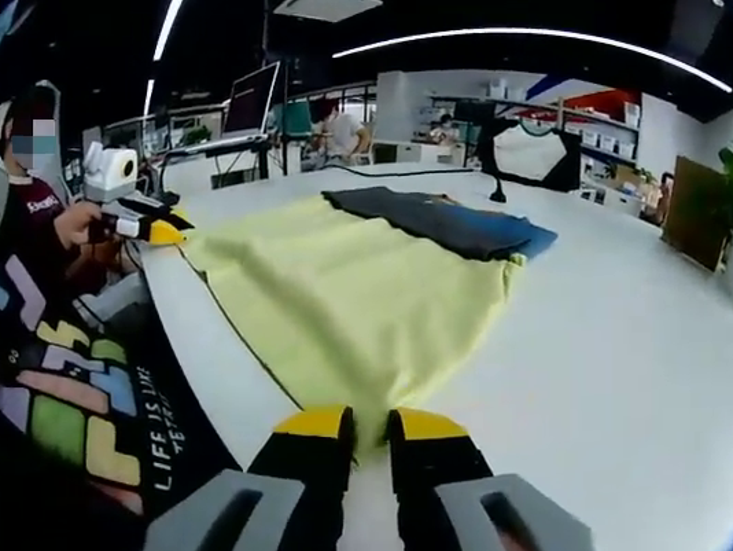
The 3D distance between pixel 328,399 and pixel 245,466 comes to 5.2 centimeters.
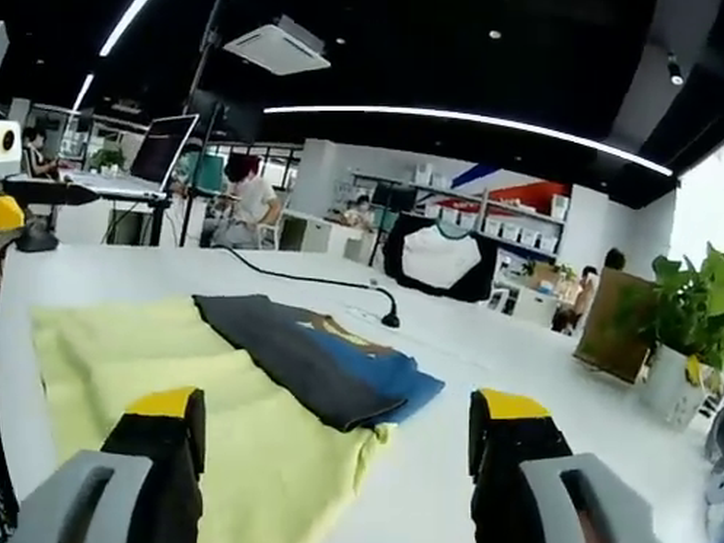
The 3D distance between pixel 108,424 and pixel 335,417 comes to 19.1 centimeters.
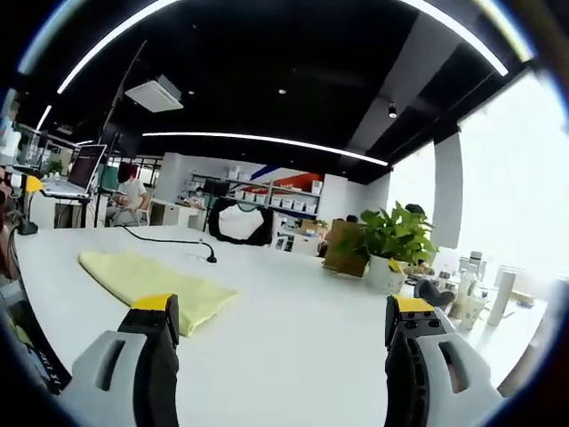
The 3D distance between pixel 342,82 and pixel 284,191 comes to 363.9 centimeters.
